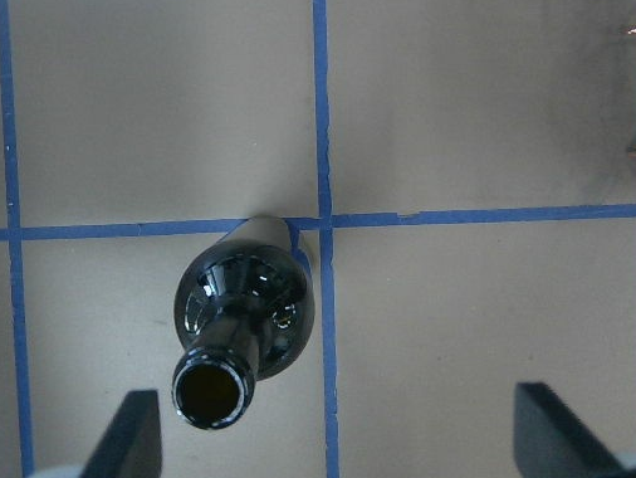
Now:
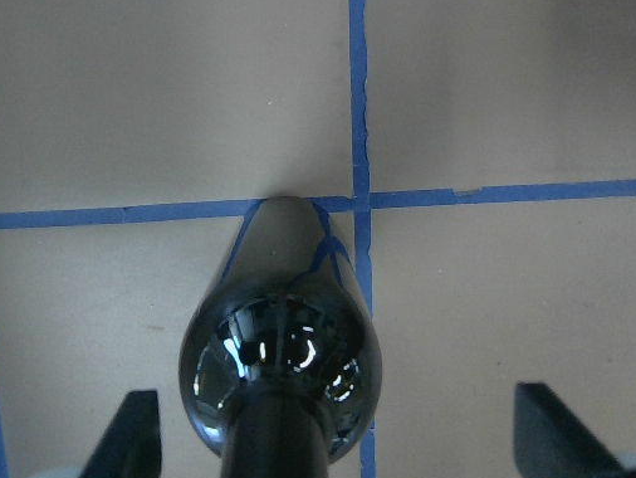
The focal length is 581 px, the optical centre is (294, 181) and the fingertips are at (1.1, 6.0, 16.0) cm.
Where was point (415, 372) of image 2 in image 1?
[370, 366]
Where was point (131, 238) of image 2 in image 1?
[145, 248]
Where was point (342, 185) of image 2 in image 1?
[310, 208]
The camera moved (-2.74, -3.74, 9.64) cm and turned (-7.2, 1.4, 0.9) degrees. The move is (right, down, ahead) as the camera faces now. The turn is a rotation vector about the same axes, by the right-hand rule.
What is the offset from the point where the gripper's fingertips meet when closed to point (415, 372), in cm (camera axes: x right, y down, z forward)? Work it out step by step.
In image 1: (370, 366)
Lens distortion: small
With the camera's turn undone = (370, 366) rotated by (7.2, -1.4, -0.9) degrees = (356, 287)
Parallax in y = 287 - 372 = -85 px
Pixels from centre = 287 - 181 = 106 px
Depth = (focal length * move down - pixels from centre * move ahead) / parallax = (581 * (-3.74) - 106 * 9.64) / (-85) = (-2172.94 - 1021.84) / (-85) = -3194.78 / (-85) = 37.6 cm
Right of the camera = (x - centre x) * depth / focal length = (415 - 294) * 37.6 / 581 = 7.8 cm
Down from the camera = (y - centre y) * depth / focal length = (372 - 181) * 37.6 / 581 = 12.4 cm
Offset = (right, down, depth) - fingertips = (7.8, 12.4, 37.6) - (1.1, 6.0, 16.0) = (6.7, 6.4, 21.6) cm
Would closing now pinch that exact spot? no
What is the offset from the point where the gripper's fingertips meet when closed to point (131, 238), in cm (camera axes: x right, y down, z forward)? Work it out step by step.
In image 1: (145, 248)
Lens distortion: small
With the camera's turn undone = (145, 248) rotated by (7.2, -1.4, -0.9) degrees = (131, 177)
Parallax in y = 177 - 238 = -61 px
Pixels from centre = 177 - 181 = -4 px
Depth = (focal length * move down - pixels from centre * move ahead) / parallax = (581 * (-3.74) - (-4) * 9.64) / (-61) = (-2172.94 - (-38.56)) / (-61) = -2134.38 / (-61) = 35.0 cm
Right of the camera = (x - centre x) * depth / focal length = (131 - 294) * 35.0 / 581 = -9.8 cm
Down from the camera = (y - centre y) * depth / focal length = (238 - 181) * 35.0 / 581 = 3.4 cm
Offset = (right, down, depth) - fingertips = (-9.8, 3.4, 35.0) - (1.1, 6.0, 16.0) = (-10.9, -2.6, 19.0) cm
Would closing now pinch that exact spot? no
